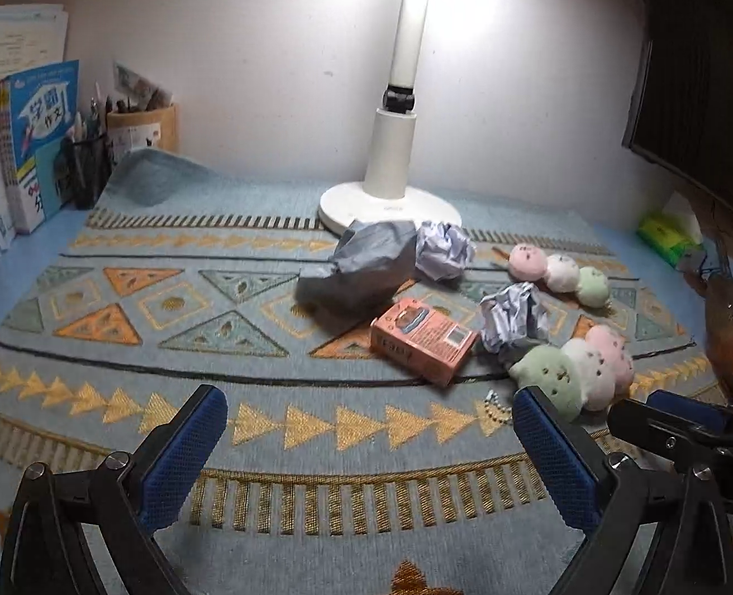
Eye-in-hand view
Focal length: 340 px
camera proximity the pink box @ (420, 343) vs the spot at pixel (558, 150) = the pink box @ (420, 343)
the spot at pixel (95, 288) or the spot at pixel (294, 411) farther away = the spot at pixel (95, 288)
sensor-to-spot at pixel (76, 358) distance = 16.6 centimetres
